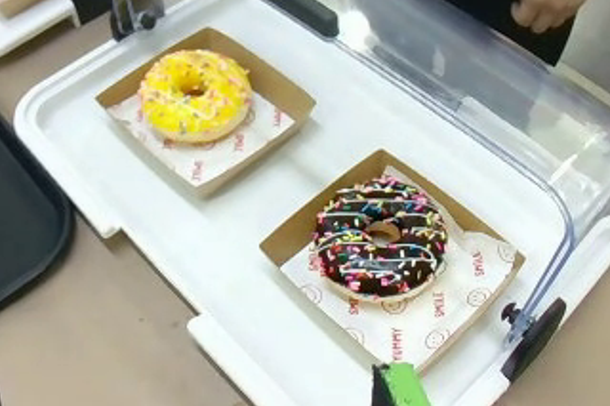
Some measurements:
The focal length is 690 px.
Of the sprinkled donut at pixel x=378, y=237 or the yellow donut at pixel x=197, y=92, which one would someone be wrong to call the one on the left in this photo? the sprinkled donut
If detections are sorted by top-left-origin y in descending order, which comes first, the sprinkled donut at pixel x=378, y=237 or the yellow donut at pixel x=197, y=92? the sprinkled donut
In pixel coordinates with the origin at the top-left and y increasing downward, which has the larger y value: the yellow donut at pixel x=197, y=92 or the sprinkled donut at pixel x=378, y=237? the sprinkled donut
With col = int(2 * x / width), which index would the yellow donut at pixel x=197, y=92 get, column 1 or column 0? column 0
